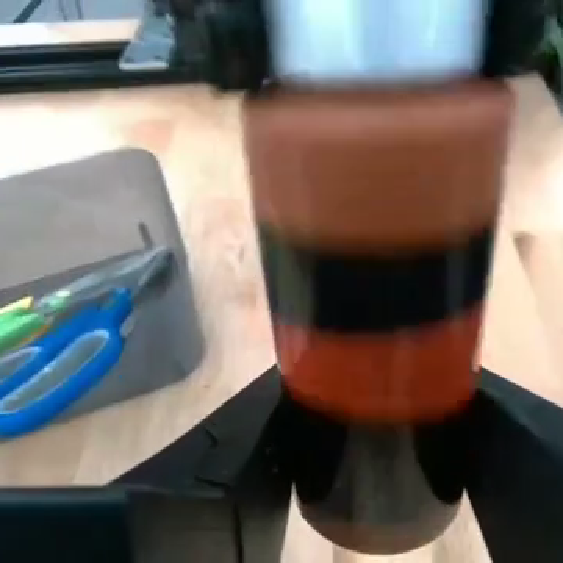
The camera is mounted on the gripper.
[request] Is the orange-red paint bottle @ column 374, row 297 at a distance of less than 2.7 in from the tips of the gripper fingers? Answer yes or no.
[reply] Yes.
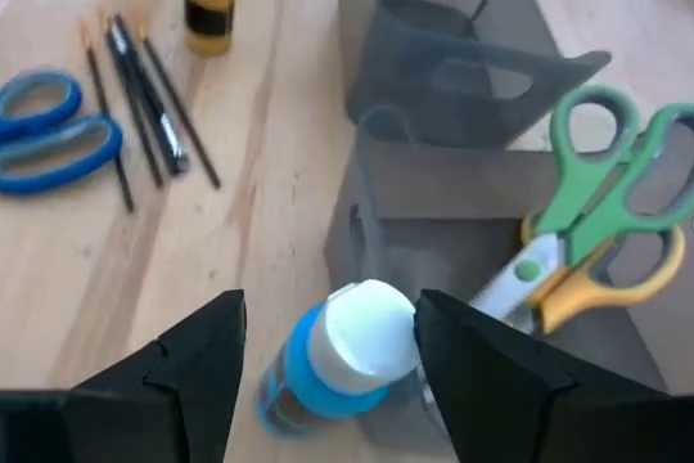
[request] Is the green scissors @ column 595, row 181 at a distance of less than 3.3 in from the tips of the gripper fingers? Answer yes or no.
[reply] No.
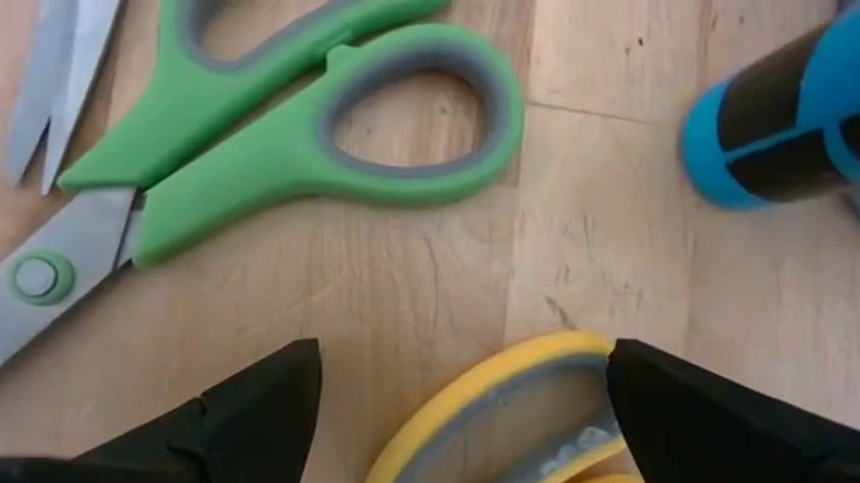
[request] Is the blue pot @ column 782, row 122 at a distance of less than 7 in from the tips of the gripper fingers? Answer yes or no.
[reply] Yes.
